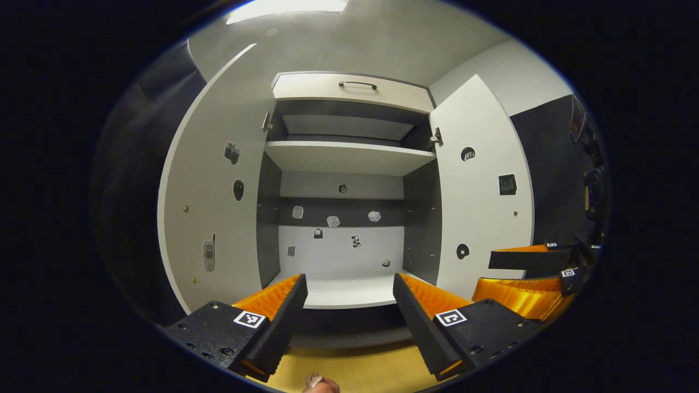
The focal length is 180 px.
Would you say the shoe cabinet at (349, 90) sits under 0.2 meters away from the camera? -> Nope.
Would you say the surface at (337, 89) sits under 0.7 meters away from the camera? -> Yep.
Would you say the surface at (349, 267) sits under 0.36 meters away from the camera? -> Nope.
Would you say the surface at (369, 246) sits under 0.3 meters away from the camera? -> Nope.
Would you say the surface at (381, 273) sits under 0.28 meters away from the camera? -> Nope.
Would you say the surface at (253, 180) sits under 0.2 meters away from the camera? -> Nope.
